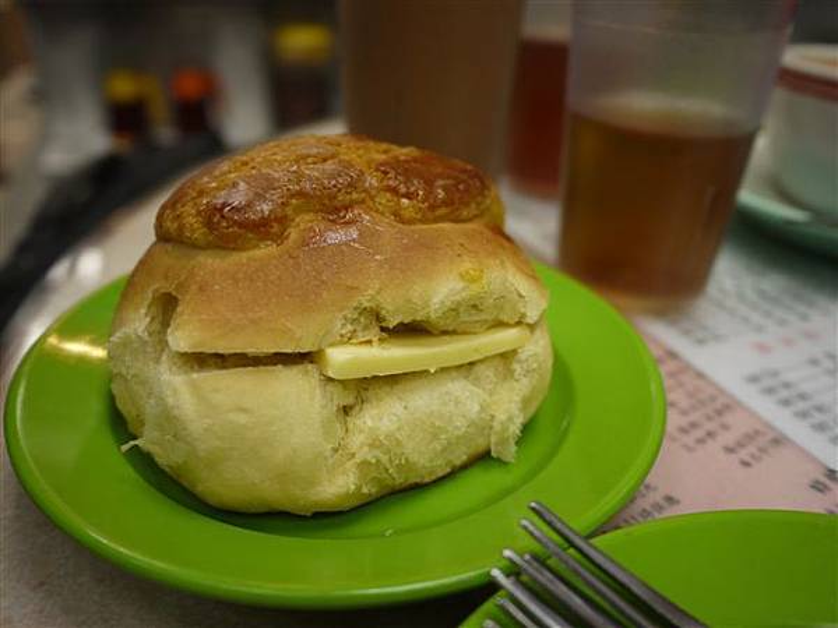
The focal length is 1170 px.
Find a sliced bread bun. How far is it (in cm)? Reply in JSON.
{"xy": [314, 295], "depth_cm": 25.8}
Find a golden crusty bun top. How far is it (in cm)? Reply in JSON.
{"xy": [326, 253], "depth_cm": 26.4}
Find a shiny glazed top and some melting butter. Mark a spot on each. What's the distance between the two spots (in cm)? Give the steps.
Shiny glazed top: at (320, 191), depth ~ 27.4 cm
Melting butter: at (418, 353), depth ~ 26.8 cm
Gap across the image ~ 4.4 cm
Depth gap = 27.4 - 26.8 = 0.6 cm
Total distance = sqrt(gap across the image**2 + depth gap**2) = sqrt(4.4**2 + 0.6**2) = 4.4 cm
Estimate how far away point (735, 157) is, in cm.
34.9
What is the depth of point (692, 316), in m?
0.37
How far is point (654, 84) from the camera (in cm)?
35.0
